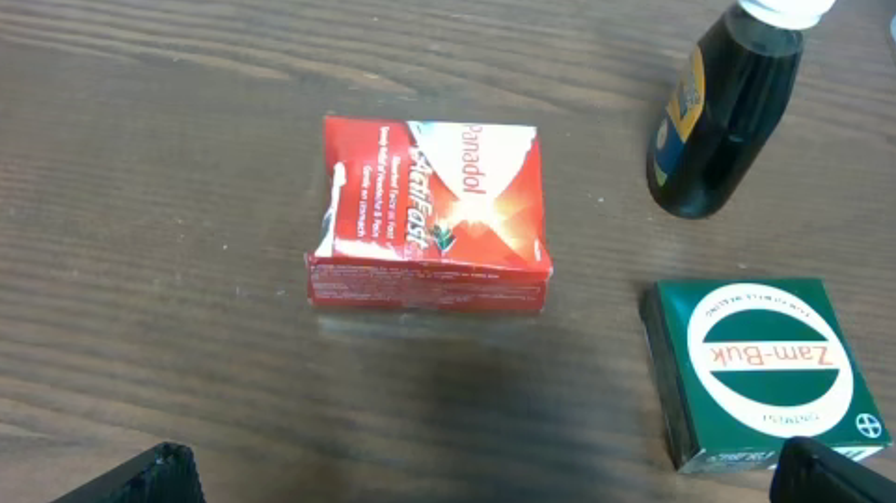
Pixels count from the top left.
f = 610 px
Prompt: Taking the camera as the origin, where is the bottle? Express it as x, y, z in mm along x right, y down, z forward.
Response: [93, -56, 221]

